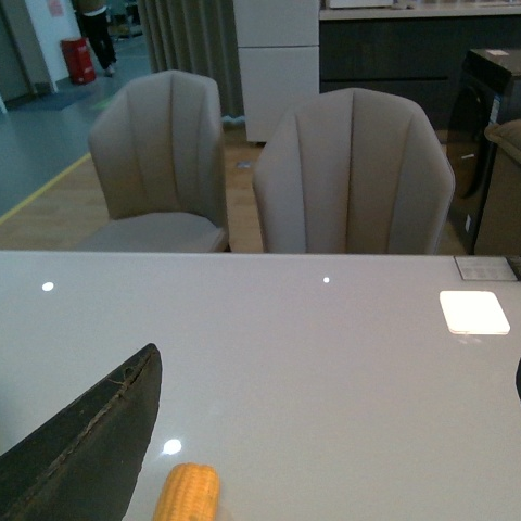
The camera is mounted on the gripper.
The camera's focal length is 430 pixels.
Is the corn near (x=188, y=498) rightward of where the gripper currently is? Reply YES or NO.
NO.
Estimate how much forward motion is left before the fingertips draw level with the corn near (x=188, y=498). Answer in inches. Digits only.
5.6
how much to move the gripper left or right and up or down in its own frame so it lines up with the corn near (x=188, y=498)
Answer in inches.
4.2 to the left, then 11.4 down
